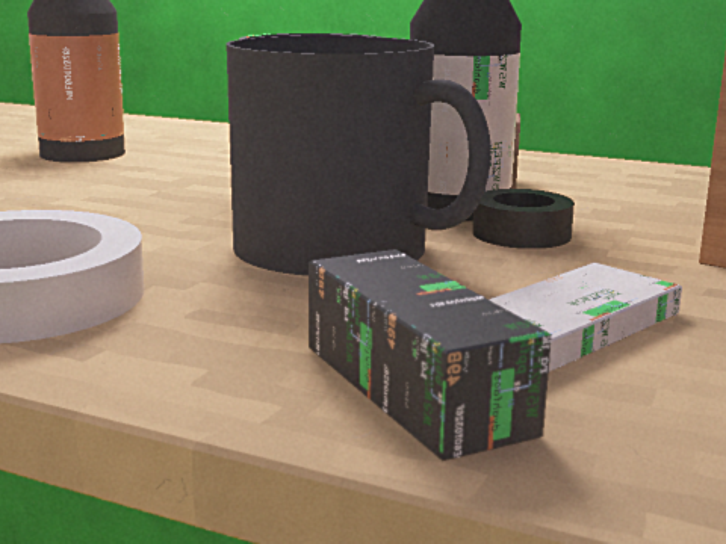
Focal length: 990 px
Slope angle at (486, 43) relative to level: 90°
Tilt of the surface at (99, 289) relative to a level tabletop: 90°
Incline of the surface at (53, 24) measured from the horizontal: 90°
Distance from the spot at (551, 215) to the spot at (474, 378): 22.7 centimetres
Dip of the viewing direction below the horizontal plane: 18°
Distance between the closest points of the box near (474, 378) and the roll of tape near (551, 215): 13.7 centimetres
